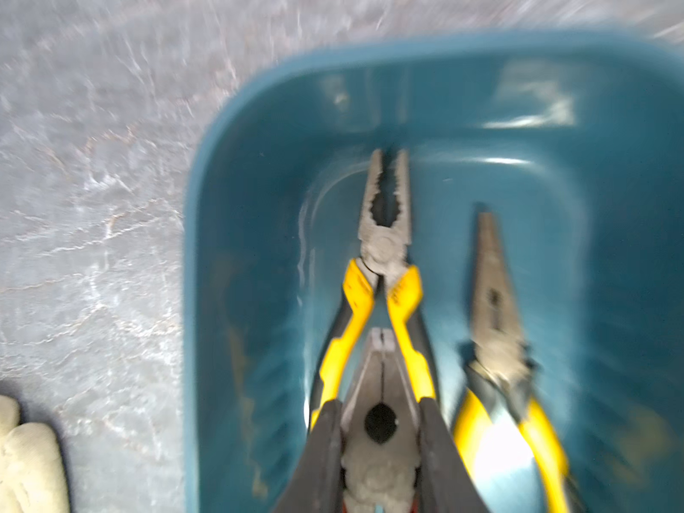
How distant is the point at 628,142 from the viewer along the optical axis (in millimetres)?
83

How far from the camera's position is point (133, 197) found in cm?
19.4

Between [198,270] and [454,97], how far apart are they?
0.101m

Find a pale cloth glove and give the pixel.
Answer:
(0,443)

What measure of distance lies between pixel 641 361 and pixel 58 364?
33.0cm

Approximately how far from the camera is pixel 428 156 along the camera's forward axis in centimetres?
13.3

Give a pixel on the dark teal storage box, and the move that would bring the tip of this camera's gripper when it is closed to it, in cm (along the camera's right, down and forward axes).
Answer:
(199, 266), offset (-5.7, -4.6, 0.5)

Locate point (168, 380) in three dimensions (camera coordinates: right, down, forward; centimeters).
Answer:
(-10.8, 7.3, 19.5)

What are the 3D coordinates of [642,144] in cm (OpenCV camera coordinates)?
(9.3, -3.3, 8.0)

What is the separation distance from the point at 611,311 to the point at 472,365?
0.061 m

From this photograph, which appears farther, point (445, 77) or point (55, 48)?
point (55, 48)

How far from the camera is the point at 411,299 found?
130 millimetres

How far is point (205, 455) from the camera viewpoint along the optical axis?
0.344 ft

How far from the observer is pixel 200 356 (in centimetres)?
10.2

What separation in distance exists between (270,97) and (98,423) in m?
0.240

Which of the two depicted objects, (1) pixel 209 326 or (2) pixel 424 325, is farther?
(2) pixel 424 325

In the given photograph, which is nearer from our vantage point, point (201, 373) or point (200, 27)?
point (201, 373)

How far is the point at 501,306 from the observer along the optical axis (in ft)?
0.403

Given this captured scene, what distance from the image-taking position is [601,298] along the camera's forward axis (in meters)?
0.113
